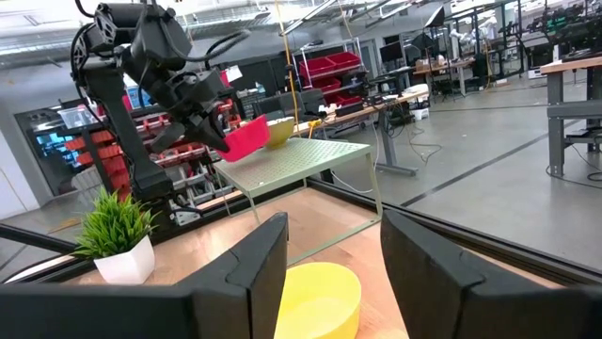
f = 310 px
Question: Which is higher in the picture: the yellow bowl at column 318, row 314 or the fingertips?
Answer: The fingertips.

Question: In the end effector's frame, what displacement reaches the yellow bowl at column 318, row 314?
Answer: 0.7cm to the right, 22.3cm down, 17.3cm forward.

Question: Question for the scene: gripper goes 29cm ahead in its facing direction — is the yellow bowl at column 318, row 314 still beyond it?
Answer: No.

